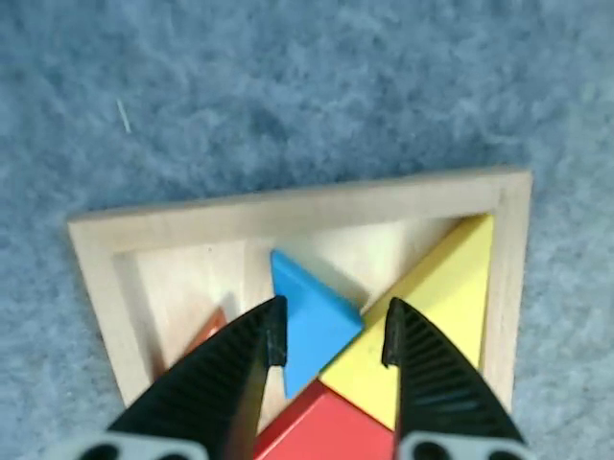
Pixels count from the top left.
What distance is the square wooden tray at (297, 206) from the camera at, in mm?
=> Roughly 111 millimeters.
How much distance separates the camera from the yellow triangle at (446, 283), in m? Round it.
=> Estimated at 0.12 meters.
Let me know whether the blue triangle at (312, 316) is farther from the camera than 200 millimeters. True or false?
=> False.
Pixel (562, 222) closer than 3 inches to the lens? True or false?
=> False.
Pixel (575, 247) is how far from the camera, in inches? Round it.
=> Around 5 inches.
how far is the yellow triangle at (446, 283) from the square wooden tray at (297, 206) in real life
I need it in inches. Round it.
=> Roughly 2 inches.
